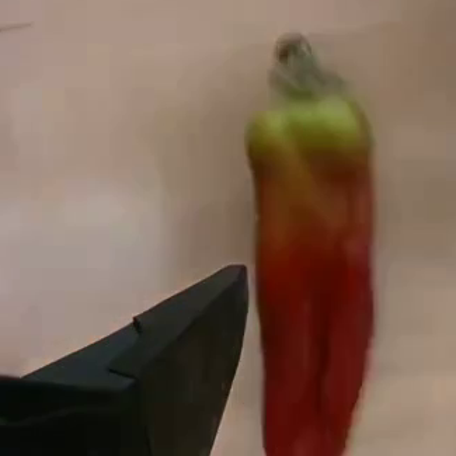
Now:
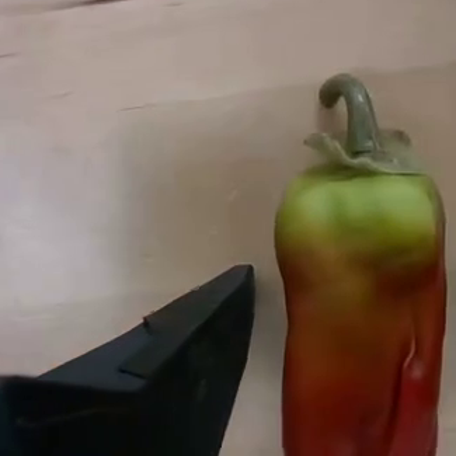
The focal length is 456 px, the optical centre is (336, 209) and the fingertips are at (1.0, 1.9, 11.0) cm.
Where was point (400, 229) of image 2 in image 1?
[336, 132]
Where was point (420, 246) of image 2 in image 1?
[352, 145]
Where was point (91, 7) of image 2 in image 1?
out of view
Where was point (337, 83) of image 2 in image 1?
[290, 41]
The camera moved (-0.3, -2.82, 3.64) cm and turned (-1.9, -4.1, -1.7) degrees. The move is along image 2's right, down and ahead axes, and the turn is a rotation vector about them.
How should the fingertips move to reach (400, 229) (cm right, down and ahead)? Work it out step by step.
Same point in image 1: (336, 132)
Lens distortion: small
Corrected for the turn = (336, 132) rotated by (1.9, 4.1, 1.7) degrees = (371, 117)
Shift in y = 117 - 229 = -112 px
Pixels from centre = 117 - 209 = -92 px
Depth = (focal length * move down - pixels from centre * move ahead) / shift = (456 * (-2.82) - (-92) * 3.64) / (-112) = (-1285.92 - (-334.88)) / (-112) = -951.04 / (-112) = 8.5 cm
Right of the camera = (x - centre x) * depth / focal length = (400 - 336) * 8.5 / 456 = 1.2 cm
Down from the camera = (y - centre y) * depth / focal length = (229 - 209) * 8.5 / 456 = 0.4 cm
From the fingertips = (right, down, depth) - fingertips = (1.2, 0.4, 8.5) - (1.0, 1.9, 11.0) = (0.2, -1.5, -2.5) cm
Between the fingers? no
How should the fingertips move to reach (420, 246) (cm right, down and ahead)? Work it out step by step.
Same point in image 1: (352, 145)
Lens distortion: small
Corrected for the turn = (352, 145) rotated by (1.9, 4.1, 1.7) degrees = (387, 130)
Shift in y = 130 - 246 = -116 px
Pixels from centre = 130 - 209 = -79 px
Depth = (focal length * move down - pixels from centre * move ahead) / shift = (456 * (-2.82) - (-79) * 3.64) / (-116) = (-1285.92 - (-287.56)) / (-116) = -998.36 / (-116) = 8.6 cm
Right of the camera = (x - centre x) * depth / focal length = (420 - 336) * 8.6 / 456 = 1.6 cm
Down from the camera = (y - centre y) * depth / focal length = (246 - 209) * 8.6 / 456 = 0.7 cm
From the fingertips = (right, down, depth) - fingertips = (1.6, 0.7, 8.6) - (1.0, 1.9, 11.0) = (0.6, -1.2, -2.4) cm
Between the fingers? no
